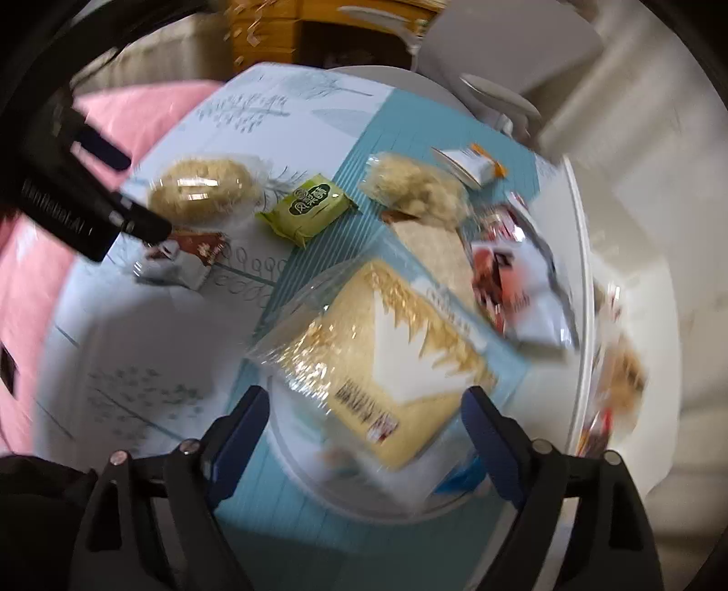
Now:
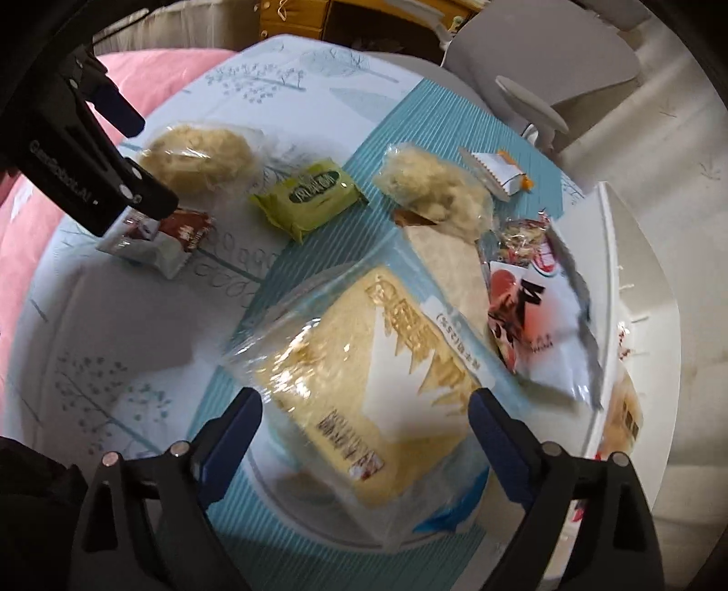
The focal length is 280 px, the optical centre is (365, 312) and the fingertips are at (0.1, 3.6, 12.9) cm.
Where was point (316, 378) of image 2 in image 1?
[330, 355]
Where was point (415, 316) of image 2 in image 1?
[408, 294]
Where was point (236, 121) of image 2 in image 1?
[233, 150]
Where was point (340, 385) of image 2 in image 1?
[351, 358]
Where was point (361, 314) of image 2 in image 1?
[362, 298]
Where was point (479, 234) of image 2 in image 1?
[458, 221]
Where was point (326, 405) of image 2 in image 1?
[341, 376]
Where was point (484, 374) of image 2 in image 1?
[475, 337]
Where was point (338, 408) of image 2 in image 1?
[352, 378]
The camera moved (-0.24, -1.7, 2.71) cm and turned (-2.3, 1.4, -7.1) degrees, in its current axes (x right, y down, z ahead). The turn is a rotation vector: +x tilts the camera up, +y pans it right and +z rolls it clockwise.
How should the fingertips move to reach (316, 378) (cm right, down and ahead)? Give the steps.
In image 1: (330, 355)
Lens distortion: small
With the camera's turn undone = (330, 355) rotated by (2.3, -1.4, 7.1) degrees = (319, 339)
Shift in y = 339 − 378 = -39 px
Pixels from centre = 339 − 312 = 27 px
Depth = (focal length × move down − pixels from centre × move ahead) ÷ shift = (280 × (-1.7) − 27 × 2.71) ÷ (-39) = (-476 − 73.17) ÷ (-39) = -549.17 ÷ (-39) = 14.1 cm
Right of the camera = (x − centre x) × depth ÷ focal length = (316 − 365) × 14.1 ÷ 280 = -2.5 cm
Down from the camera = (y − centre y) × depth ÷ focal length = (378 − 312) × 14.1 ÷ 280 = 3.3 cm
From the fingertips = (right, down, depth) − fingertips = (-2.5, 3.3, 14.1) − (0.1, 3.6, 12.9) = (-2.6, -0.3, 1.2) cm
Would closing now pinch that exact spot? maybe
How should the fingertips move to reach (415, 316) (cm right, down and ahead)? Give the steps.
In image 1: (408, 294)
Lens distortion: small
With the camera's turn undone = (408, 294) rotated by (2.3, -1.4, 7.1) degrees = (404, 288)
Shift in y = 288 − 316 = -28 px
Pixels from centre = 288 − 312 = -24 px
Depth = (focal length × move down − pixels from centre × move ahead) ÷ shift = (280 × (-1.7) − (-24) × 2.71) ÷ (-28) = (-476 − (-65.04)) ÷ (-28) = -410.96 ÷ (-28) = 14.7 cm
Right of the camera = (x − centre x) × depth ÷ focal length = (415 − 365) × 14.7 ÷ 280 = 2.6 cm
Down from the camera = (y − centre y) × depth ÷ focal length = (316 − 312) × 14.7 ÷ 280 = 0.2 cm
From the fingertips = (right, down, depth) − fingertips = (2.6, 0.2, 14.7) − (0.1, 3.6, 12.9) = (2.5, -3.4, 1.8) cm
Would closing now pinch that exact spot? no
